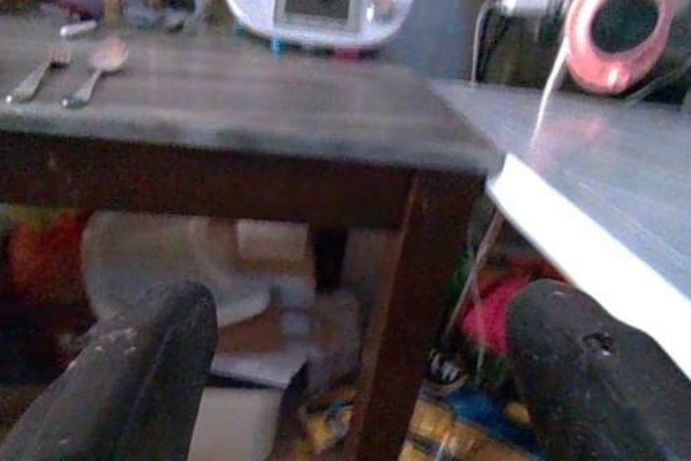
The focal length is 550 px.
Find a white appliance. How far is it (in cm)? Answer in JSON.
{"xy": [324, 4], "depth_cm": 75.7}
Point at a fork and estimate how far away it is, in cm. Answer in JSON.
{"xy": [59, 58], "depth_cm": 53.9}
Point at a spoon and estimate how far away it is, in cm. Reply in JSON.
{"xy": [110, 55], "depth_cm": 57.9}
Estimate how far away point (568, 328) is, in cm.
8.3
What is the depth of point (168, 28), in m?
0.781
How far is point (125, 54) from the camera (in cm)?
59.0
